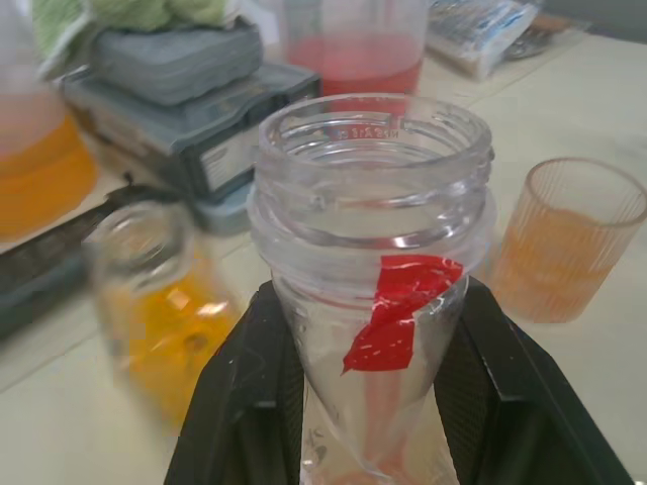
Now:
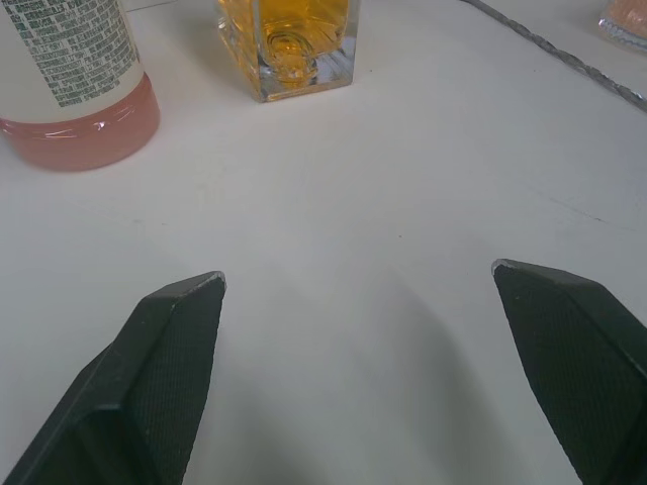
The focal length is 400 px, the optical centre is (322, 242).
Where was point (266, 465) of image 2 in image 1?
out of view
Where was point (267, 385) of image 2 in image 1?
out of view
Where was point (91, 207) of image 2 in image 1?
out of view
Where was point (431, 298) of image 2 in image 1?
out of view
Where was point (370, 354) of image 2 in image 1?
out of view
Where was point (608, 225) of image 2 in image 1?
out of view
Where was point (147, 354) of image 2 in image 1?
on the gripper
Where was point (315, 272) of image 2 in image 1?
out of view
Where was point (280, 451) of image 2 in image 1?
out of view
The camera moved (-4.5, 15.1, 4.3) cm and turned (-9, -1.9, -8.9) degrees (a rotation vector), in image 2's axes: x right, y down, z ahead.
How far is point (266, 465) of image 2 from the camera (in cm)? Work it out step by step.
In image 1: out of view, so can't triangulate
Estimated depth: about 10.1 cm
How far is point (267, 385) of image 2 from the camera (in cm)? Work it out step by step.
In image 1: out of view, so can't triangulate
Estimated depth: about 11.3 cm
